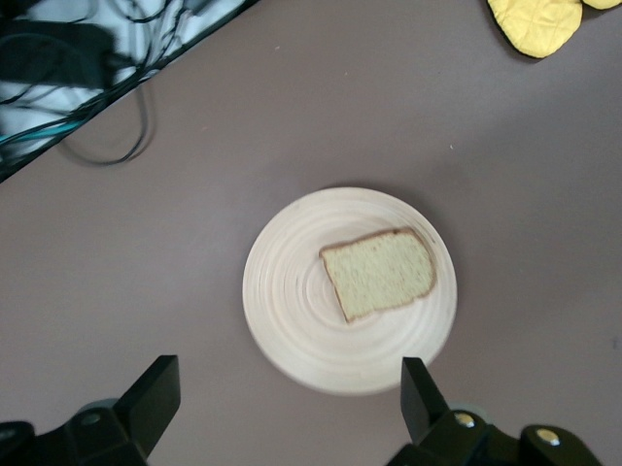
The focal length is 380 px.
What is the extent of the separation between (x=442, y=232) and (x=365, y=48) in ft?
0.925

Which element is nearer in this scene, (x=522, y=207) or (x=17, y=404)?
(x=522, y=207)

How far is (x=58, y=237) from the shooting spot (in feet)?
1.950

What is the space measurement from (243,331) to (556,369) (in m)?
0.482

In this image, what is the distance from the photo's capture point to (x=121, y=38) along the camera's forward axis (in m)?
0.525

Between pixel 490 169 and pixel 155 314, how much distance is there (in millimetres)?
553

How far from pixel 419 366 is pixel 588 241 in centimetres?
53.1

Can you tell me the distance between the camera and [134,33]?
523mm

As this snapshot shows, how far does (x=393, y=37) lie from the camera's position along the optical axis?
20.14 inches

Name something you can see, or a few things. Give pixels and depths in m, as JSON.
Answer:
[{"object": "toast", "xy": [377, 273], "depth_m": 0.536}, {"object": "plate", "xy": [293, 296], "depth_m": 0.574}]

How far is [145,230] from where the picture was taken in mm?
582

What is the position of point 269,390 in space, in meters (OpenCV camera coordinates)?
(-0.072, 0.249, 0.609)

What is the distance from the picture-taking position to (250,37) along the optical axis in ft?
1.724

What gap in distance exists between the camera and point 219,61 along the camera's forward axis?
0.534 m

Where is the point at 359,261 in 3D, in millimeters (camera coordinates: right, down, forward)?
(64, 35, 536)

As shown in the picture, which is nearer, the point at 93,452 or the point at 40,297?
the point at 93,452

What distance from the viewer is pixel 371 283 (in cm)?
53.9

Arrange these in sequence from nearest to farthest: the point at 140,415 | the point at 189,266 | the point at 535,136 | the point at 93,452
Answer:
the point at 93,452 → the point at 140,415 → the point at 535,136 → the point at 189,266
